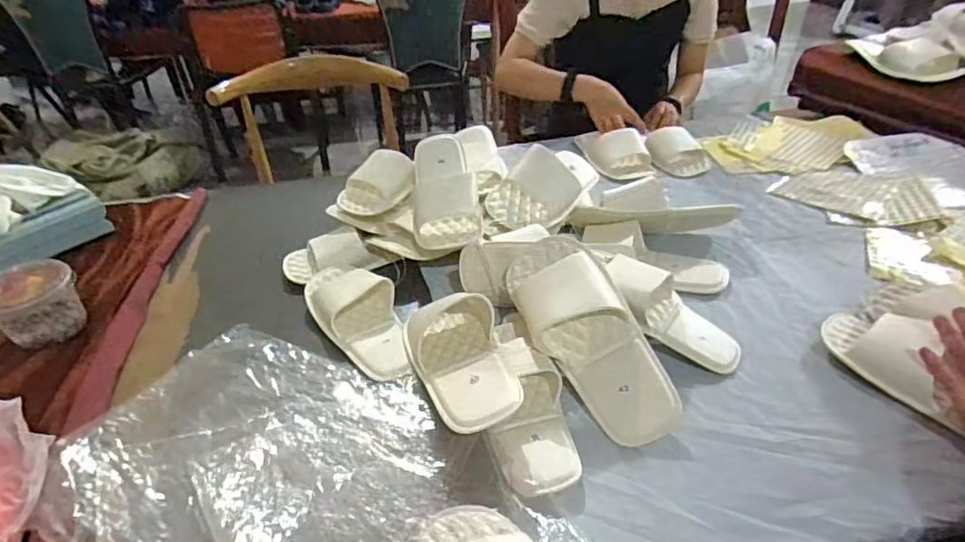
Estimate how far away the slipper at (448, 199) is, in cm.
81.2
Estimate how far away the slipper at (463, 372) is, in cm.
64.2
